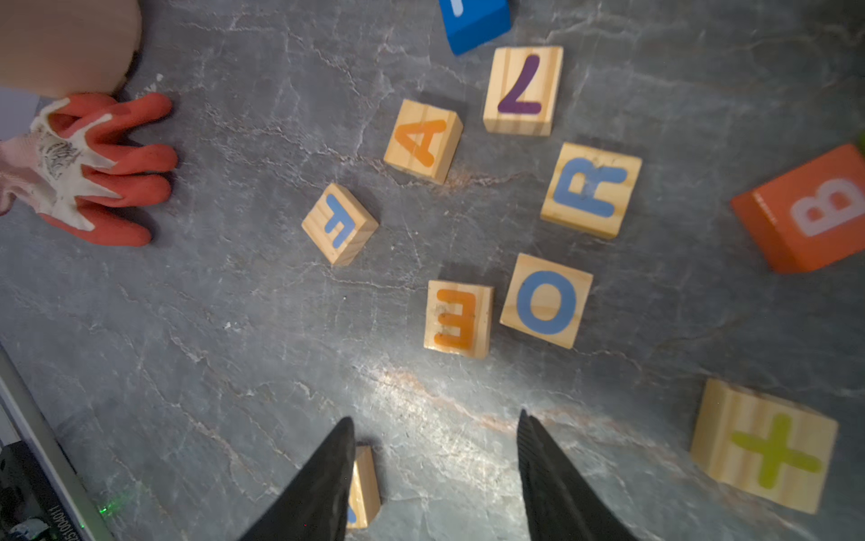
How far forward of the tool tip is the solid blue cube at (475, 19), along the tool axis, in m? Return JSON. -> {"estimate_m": 0.106}
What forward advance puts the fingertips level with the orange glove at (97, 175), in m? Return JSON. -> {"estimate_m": 0.153}
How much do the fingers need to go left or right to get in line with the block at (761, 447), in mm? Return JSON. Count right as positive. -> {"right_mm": 107}
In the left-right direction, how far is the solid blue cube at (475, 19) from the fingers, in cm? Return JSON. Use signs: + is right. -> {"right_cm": 1.8}
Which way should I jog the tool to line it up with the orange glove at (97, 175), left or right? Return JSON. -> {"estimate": "left"}
